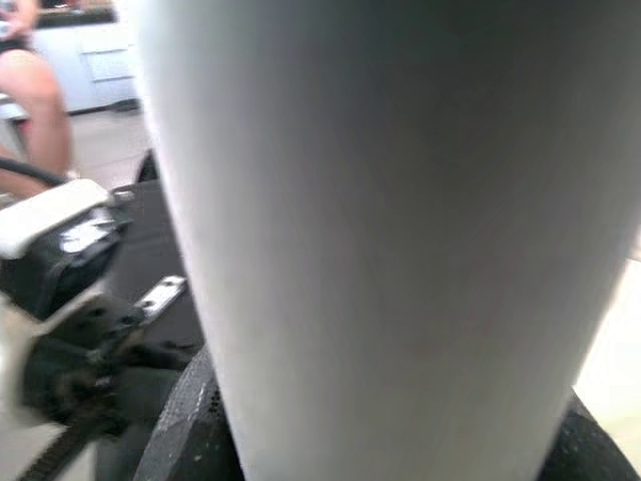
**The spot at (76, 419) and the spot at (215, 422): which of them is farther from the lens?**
Farther: the spot at (76, 419)

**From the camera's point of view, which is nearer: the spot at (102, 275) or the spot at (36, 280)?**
The spot at (36, 280), I think.

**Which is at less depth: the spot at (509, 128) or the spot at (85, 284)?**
Looks like the spot at (509, 128).

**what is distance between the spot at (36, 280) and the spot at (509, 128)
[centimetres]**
Approximately 16.0 cm.

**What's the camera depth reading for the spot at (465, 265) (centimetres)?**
Somewhere near 4.6 cm.

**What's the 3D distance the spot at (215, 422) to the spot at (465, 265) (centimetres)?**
Somewhere around 4.5 cm.

